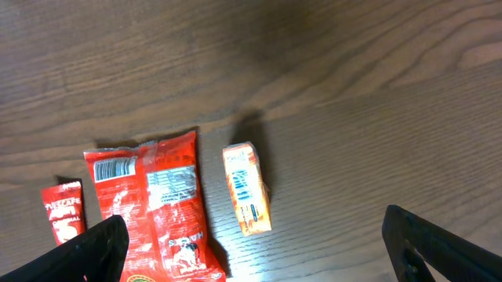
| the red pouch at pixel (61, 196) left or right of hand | Left |
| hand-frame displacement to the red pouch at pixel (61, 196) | Left 19.3 cm / down 8.9 cm / forward 13.8 cm |
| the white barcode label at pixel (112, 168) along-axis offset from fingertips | 13.0 cm |
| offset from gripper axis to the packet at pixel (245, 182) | Left 0.4 cm / down 4.7 cm |
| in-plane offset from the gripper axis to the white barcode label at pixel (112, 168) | Left 12.7 cm / down 5.1 cm |
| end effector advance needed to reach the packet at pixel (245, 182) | 10.3 cm |
